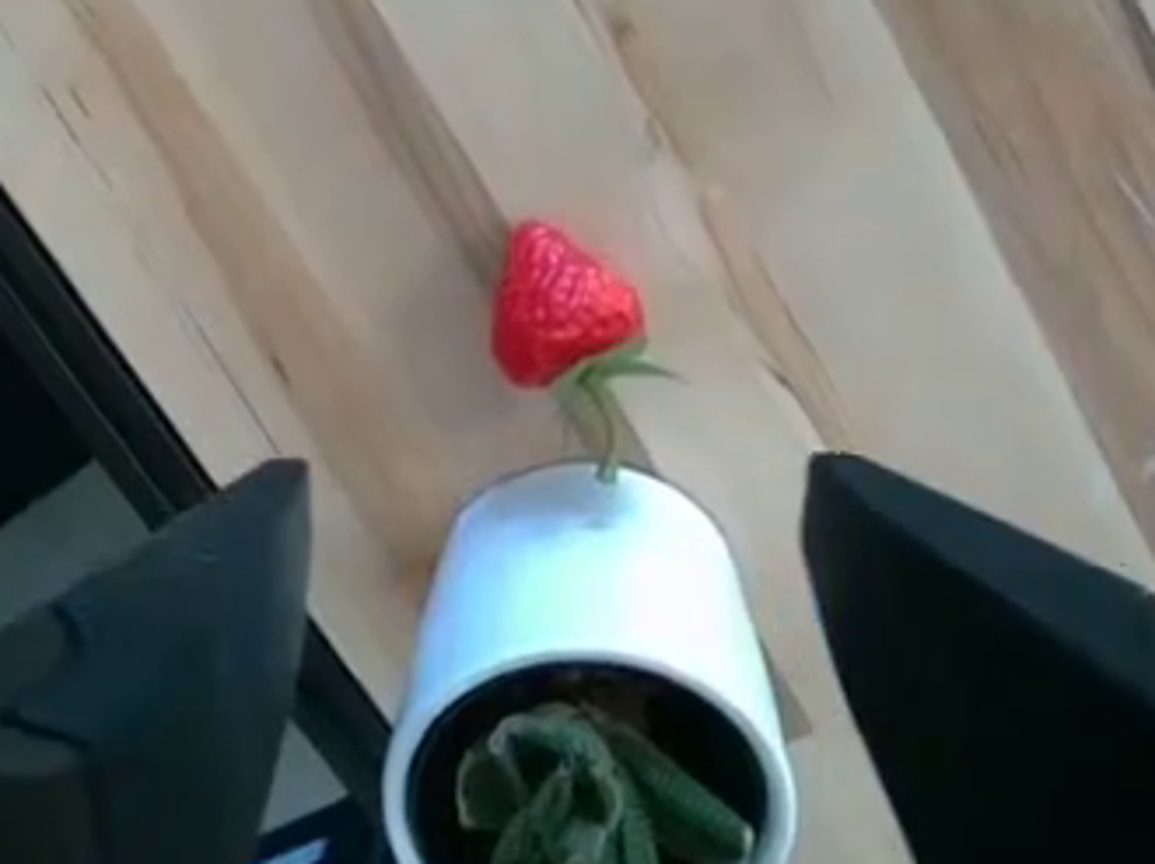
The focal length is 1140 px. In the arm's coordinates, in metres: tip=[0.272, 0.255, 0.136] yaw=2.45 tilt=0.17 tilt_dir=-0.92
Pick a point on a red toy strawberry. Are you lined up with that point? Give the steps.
Red toy strawberry: pixel (568, 306)
Where the gripper would land: (633, 178)
Error right in the picture ≈ -0.010 m
Error up in the picture ≈ -0.020 m
Picture right, in the arm's axes = (cos(yaw), sin(yaw)) = (cos(2.45), sin(2.45)) = (-0.770, 0.638)
Picture up, in the arm's axes = (-sin(yaw), cos(yaw)) = (-0.638, -0.770)
Move = error right · picture right + error up · picture up = -0.010 · (-0.770, 0.638) + (-0.020) · (-0.638, -0.770) = (0.020, 0.009) m
Target = tip + move = (0.272, 0.255) + (0.020, 0.009) = (0.292, 0.264) m
Distance to move = √(0.020² + 0.009²) = 0.022 m
Lined up (within 0.02 m)? 0.022 ≥ 0.02, so no
